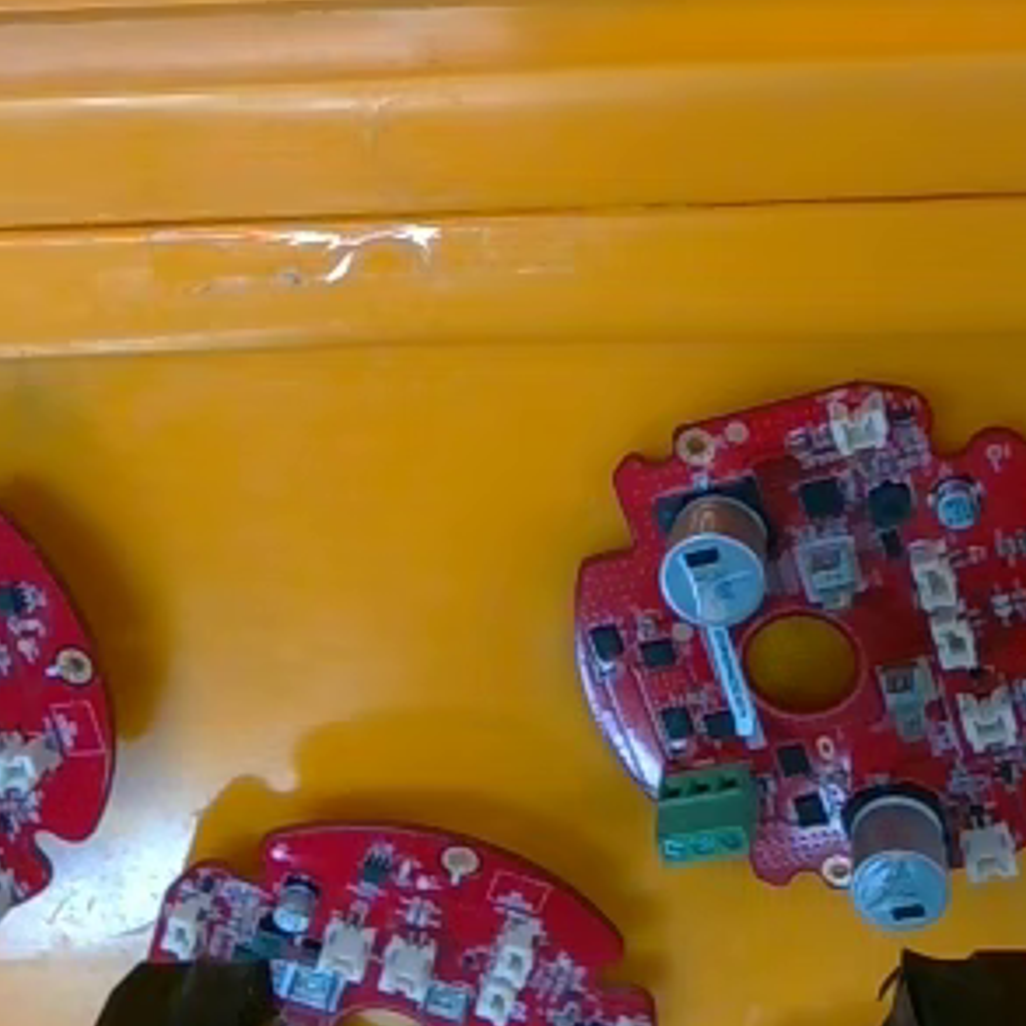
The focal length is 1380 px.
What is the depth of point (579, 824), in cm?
24.7
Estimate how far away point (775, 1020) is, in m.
0.259
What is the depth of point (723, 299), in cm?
15.3
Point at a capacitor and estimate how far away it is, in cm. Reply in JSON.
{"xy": [901, 863], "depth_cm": 22.0}
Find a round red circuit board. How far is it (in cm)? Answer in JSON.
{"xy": [982, 621], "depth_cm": 21.9}
